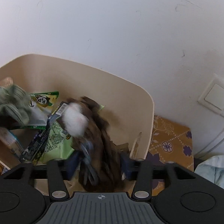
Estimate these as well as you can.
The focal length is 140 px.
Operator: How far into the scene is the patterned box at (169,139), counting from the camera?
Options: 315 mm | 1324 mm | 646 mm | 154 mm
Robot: 315 mm
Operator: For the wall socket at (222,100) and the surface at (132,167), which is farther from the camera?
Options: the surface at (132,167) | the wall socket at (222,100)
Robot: the wall socket at (222,100)
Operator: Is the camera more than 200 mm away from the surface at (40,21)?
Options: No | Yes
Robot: Yes
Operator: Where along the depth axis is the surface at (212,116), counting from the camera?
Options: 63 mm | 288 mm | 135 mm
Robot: 288 mm
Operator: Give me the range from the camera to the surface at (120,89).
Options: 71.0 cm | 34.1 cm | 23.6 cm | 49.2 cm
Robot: 23.6 cm
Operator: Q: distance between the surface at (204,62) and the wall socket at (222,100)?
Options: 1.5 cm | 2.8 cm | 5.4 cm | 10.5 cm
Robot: 10.5 cm
